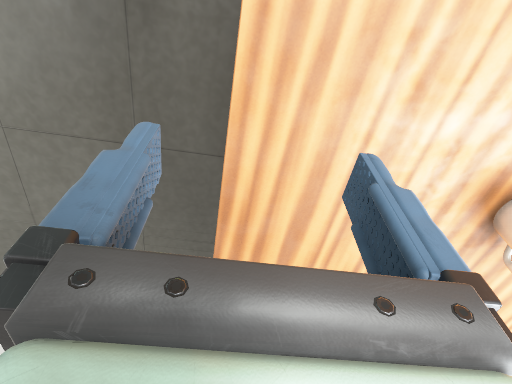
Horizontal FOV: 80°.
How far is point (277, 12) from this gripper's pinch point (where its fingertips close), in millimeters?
263

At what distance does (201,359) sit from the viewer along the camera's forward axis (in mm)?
50

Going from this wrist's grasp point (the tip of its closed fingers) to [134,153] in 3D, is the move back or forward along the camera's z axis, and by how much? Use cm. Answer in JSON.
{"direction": "back", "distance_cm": 3.7}

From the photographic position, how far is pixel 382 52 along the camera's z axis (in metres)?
0.363

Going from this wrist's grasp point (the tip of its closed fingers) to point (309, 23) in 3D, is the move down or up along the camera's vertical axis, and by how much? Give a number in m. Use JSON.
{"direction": "up", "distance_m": 0.176}

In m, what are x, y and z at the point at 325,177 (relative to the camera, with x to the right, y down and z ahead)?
(0.106, -0.022, 0.466)

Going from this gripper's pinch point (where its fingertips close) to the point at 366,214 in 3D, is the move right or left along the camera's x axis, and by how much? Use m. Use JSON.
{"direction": "right", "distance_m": 0.047}

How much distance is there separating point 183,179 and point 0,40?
904 millimetres

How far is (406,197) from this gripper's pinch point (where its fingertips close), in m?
0.069

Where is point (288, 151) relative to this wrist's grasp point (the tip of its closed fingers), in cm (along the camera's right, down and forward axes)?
(4.6, -4.4, 28.7)

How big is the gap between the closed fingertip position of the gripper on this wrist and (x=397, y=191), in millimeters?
65

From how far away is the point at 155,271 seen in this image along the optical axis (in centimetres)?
6.2

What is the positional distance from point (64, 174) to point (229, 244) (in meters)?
1.385

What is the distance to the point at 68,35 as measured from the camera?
1188 mm

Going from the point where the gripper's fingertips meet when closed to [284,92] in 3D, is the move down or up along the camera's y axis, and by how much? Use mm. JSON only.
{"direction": "up", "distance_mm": 113}

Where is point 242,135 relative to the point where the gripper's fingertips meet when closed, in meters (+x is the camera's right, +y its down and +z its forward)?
(-0.020, -0.064, 0.273)

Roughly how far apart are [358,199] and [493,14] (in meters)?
0.356

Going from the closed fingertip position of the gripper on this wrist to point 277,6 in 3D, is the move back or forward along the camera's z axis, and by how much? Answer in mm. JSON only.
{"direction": "forward", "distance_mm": 183}

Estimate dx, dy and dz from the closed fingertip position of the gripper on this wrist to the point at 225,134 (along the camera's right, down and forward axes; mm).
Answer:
(-144, -255, 1280)

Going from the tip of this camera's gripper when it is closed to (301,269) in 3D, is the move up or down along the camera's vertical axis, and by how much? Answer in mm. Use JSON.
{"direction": "down", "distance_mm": 32}
